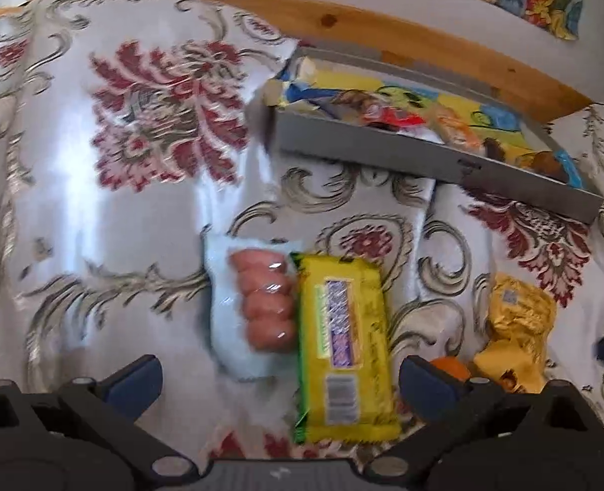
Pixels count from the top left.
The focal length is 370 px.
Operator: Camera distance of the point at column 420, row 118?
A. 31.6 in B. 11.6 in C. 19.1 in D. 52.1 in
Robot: B
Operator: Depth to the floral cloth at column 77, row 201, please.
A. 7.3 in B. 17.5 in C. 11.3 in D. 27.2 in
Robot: A
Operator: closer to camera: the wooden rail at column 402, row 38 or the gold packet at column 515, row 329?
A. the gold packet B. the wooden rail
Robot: A
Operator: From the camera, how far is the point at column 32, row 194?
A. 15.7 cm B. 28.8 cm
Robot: A
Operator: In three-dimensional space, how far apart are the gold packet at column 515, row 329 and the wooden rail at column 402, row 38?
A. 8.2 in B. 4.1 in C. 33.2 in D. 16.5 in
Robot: D
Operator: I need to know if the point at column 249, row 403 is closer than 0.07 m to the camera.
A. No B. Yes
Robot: A
